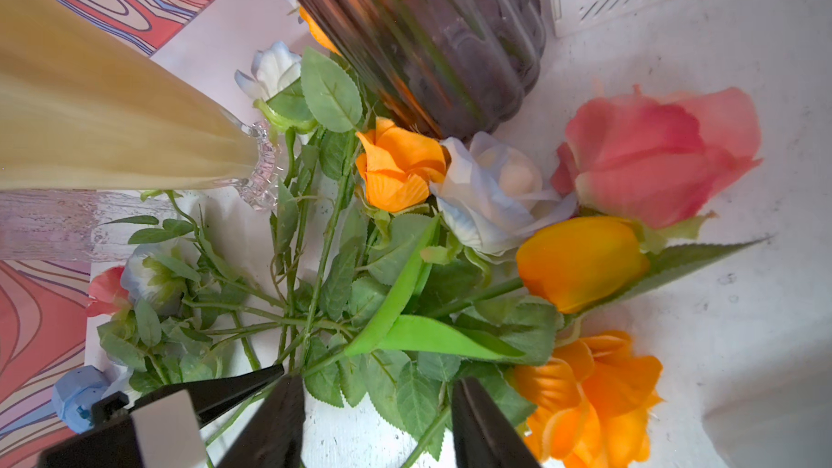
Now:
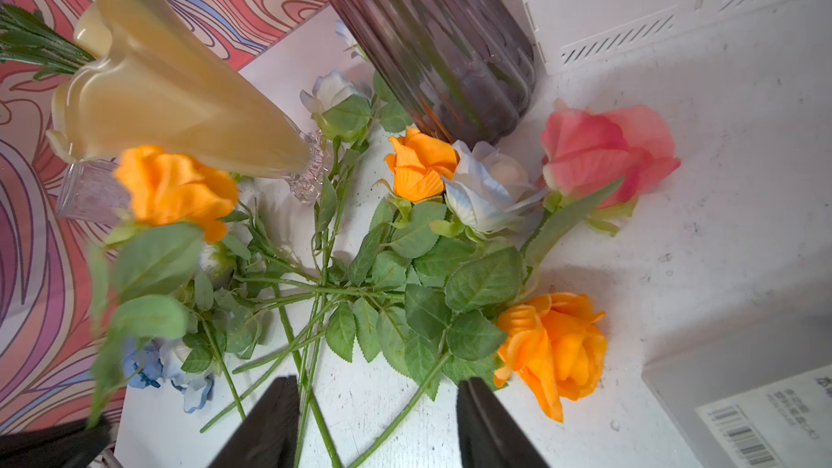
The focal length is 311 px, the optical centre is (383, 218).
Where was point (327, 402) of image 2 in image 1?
[308, 448]
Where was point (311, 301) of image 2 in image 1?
[278, 332]
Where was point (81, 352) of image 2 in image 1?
[14, 395]
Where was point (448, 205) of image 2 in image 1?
[440, 220]
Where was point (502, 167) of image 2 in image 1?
[511, 169]
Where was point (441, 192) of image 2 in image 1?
[427, 199]
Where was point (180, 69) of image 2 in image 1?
[26, 55]
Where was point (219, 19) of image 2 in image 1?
out of view
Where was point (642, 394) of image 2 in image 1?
[702, 453]
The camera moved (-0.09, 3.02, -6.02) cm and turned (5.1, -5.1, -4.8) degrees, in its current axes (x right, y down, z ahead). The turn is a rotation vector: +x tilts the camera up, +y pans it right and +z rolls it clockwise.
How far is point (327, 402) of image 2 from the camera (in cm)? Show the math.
Match in image 1: (308, 448)
Lens distortion: small, but non-square pixels can throw off triangulation
Depth: about 32.1 cm
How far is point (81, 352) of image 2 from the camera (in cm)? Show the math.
Match in image 1: (14, 395)
Lens distortion: small, but non-square pixels can throw off triangulation
Depth: about 62.8 cm
